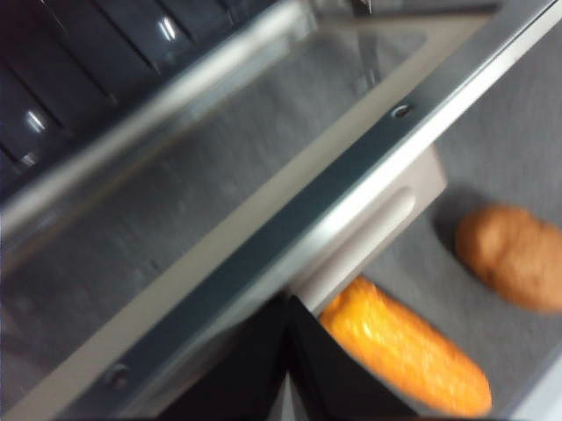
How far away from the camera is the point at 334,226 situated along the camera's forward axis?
0.116 meters

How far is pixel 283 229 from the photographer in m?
0.114

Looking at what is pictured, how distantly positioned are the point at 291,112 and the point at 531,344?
0.837 ft

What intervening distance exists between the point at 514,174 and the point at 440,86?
0.252 meters

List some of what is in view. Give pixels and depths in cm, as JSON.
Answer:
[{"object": "handle", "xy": [368, 236], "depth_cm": 13.7}]

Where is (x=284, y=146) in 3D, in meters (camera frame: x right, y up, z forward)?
(-0.003, 0.044, 0.273)

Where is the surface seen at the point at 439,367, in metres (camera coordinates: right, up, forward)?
(0.095, -0.098, 0.251)

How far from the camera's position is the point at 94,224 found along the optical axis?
9.66 inches

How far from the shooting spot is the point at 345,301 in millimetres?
253

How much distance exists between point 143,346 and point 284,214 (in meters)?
0.053

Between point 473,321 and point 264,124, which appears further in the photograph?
point 473,321

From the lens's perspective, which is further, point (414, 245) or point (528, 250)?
point (414, 245)

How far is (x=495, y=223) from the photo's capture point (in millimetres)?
278

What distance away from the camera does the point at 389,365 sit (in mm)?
246

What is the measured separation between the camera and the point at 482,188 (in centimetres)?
31.9

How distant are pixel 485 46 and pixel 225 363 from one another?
0.112 m

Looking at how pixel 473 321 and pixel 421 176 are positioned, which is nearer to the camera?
pixel 421 176

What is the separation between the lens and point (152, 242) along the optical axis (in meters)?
0.251
